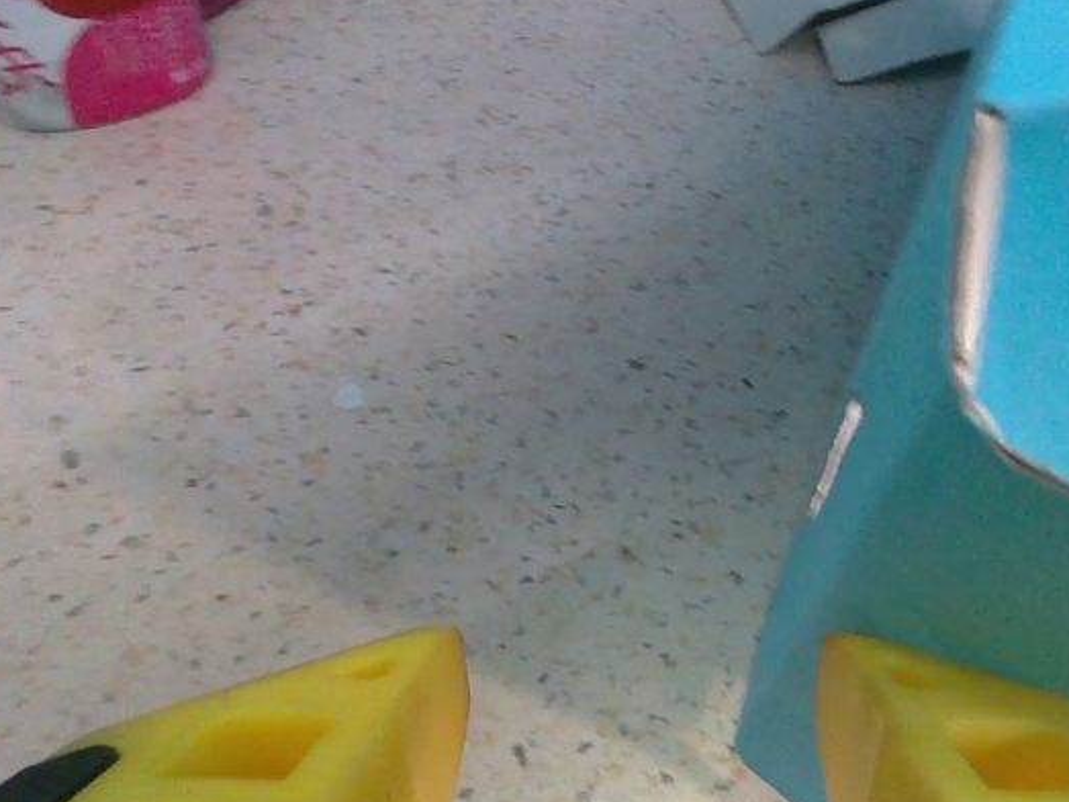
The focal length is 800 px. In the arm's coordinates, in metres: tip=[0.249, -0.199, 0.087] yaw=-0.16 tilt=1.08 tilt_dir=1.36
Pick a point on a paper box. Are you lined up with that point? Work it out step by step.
Paper box: pixel (1045, 487)
Where the gripper would land if lowered straight down: (604, 778)
Offset right in the picture: about 0.028 m
Offset up in the picture: about 0.003 m
Picture right, in the arm's axes = (cos(yaw), sin(yaw)) = (cos(-0.16), sin(-0.16)) = (0.987, -0.159)
Picture up, in the arm's axes = (-sin(yaw), cos(yaw)) = (0.159, 0.987)
Move = offset right * picture right + offset up * picture up = 0.028 * (0.987, -0.159) + 0.003 * (0.159, 0.987) = (0.028, -0.001) m
Goal = tip + move = (0.249, -0.199) + (0.028, -0.001) = (0.277, -0.200) m
Length of the move = sqrt(0.028^2 + (-0.001)^2) = 0.028 m
Lined up (within 0.02 m)? 0.028 >= 0.02, so no
